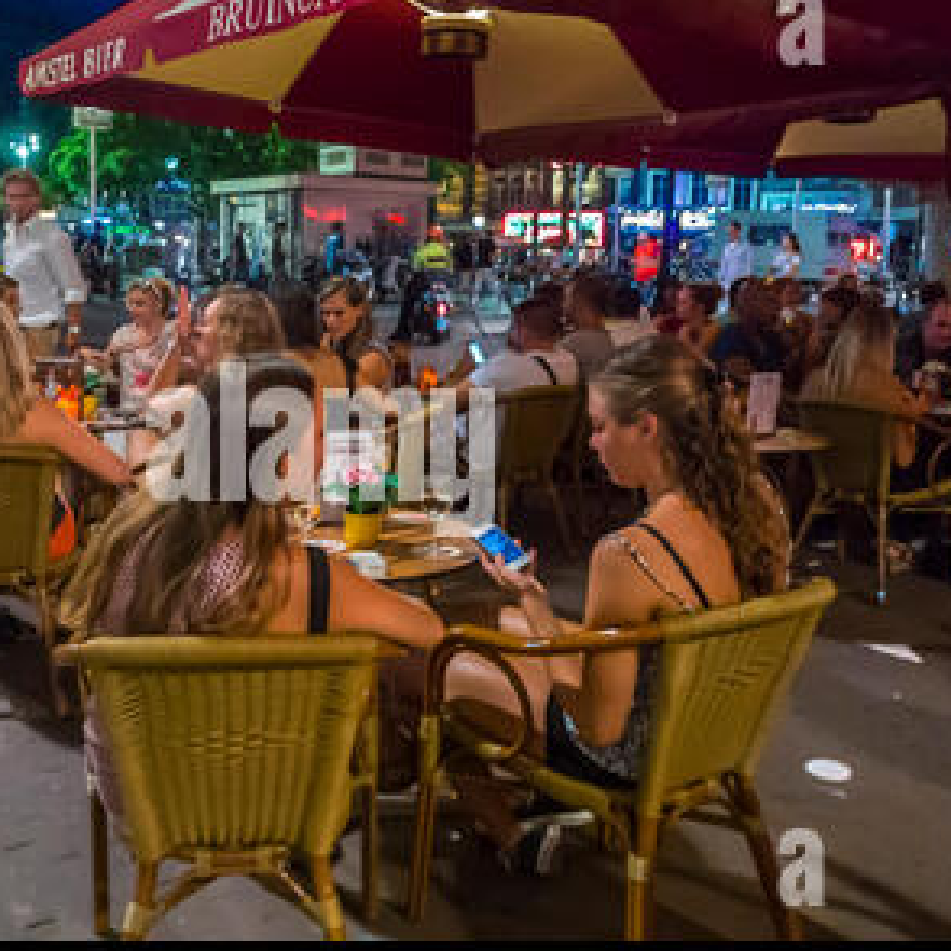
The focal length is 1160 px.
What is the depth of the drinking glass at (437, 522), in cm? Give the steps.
Opposite edges: (443, 495), (431, 551)
Actual size ~ 20.2 cm
Size in pixels = sqrt((443 - 431)**2 + (551 - 495)**2) = 57 px
Distance = focal length * actual size / size in pixels = 1160 * 20.2 / 57 = 411.1 cm
